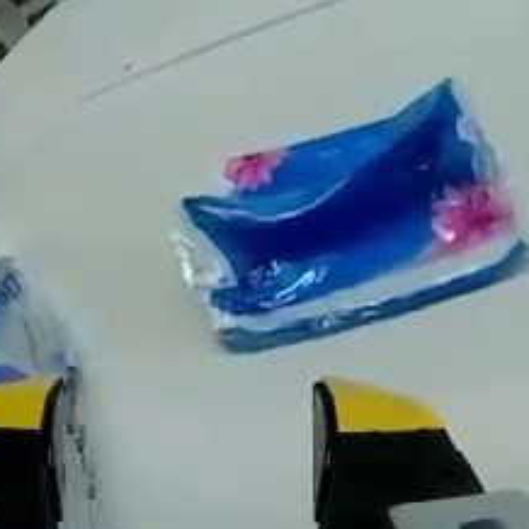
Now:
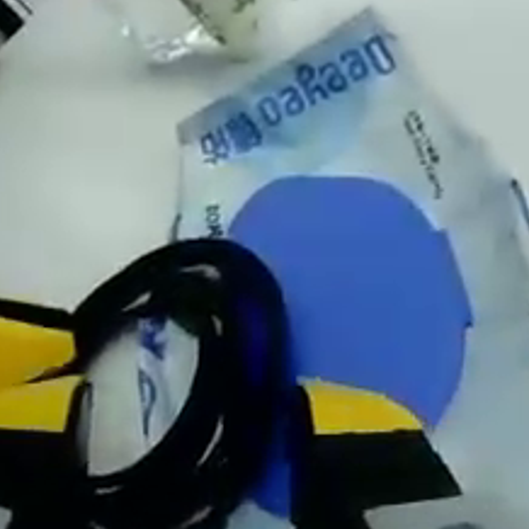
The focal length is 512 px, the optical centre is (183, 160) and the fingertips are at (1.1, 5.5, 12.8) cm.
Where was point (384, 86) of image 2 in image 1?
[15, 306]
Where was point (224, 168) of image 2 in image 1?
out of view
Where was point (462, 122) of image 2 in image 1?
[52, 319]
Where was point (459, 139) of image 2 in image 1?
[45, 332]
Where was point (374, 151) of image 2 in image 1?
[9, 347]
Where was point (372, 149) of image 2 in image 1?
[8, 346]
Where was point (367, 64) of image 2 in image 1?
[7, 293]
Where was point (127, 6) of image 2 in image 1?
out of view
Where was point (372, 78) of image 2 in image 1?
[10, 302]
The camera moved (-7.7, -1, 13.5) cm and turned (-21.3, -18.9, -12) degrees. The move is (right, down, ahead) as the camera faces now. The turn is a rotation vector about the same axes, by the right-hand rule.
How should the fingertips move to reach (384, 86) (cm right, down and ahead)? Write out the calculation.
Match in image 1: (15, 306)
Lens distortion: too large to triangulate
Depth ≈ 17.4 cm
Right of the camera ≈ 7.3 cm
Down from the camera ≈ -2.7 cm
From the fingertips = (right, down, depth) - fingertips = (7.3, -2.7, 17.4) - (1.1, 5.5, 12.8) = (6.2, -8.2, 4.6) cm
If I closed now, would that point be between the fingertips? no
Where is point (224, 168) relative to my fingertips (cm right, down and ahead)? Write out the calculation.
Match in image 1: out of view, so can't triangulate
Depth ≈ 20.7 cm
Right of the camera = (x - centre x) * depth / focal length = (224 - 183) * 20.7 / 512 = 1.7 cm
Down from the camera = (y - centre y) * depth / focal length = (168 - 160) * 20.7 / 512 = 0.3 cm
From the fingertips = (right, down, depth) - fingertips = (1.7, 0.3, 20.7) - (1.1, 5.5, 12.8) = (0.6, -5.2, 7.9) cm
If I closed now, would that point be between the fingertips? no
